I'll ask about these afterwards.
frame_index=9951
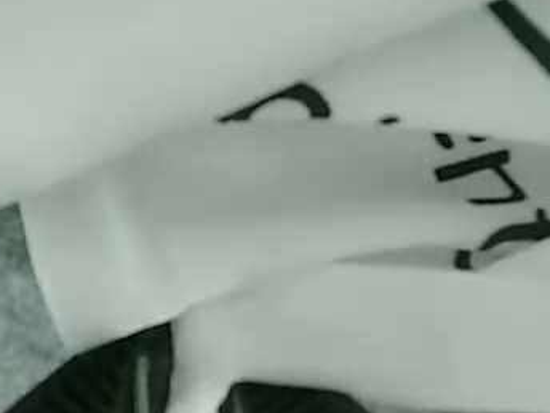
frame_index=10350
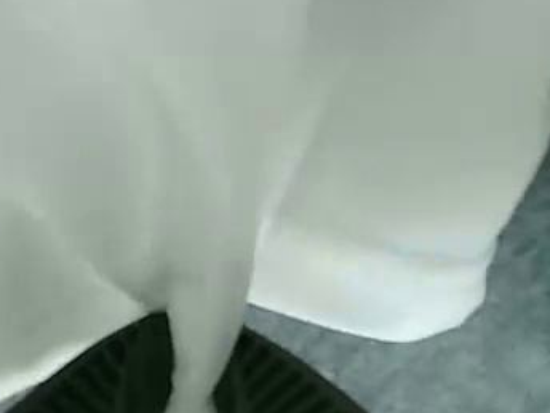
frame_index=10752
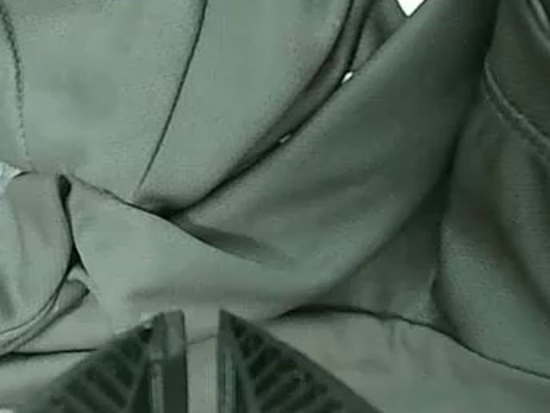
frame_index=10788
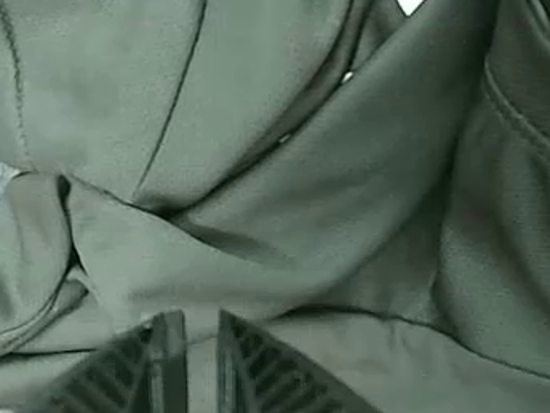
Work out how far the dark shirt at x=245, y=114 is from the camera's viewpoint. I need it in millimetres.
158 mm.
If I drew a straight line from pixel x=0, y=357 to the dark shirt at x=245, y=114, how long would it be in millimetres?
98 mm.
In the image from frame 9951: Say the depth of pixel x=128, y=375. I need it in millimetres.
133 mm.
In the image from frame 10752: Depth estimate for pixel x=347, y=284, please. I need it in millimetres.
200 mm.
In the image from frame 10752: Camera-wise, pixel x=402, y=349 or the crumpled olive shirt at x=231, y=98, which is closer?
The crumpled olive shirt at x=231, y=98.
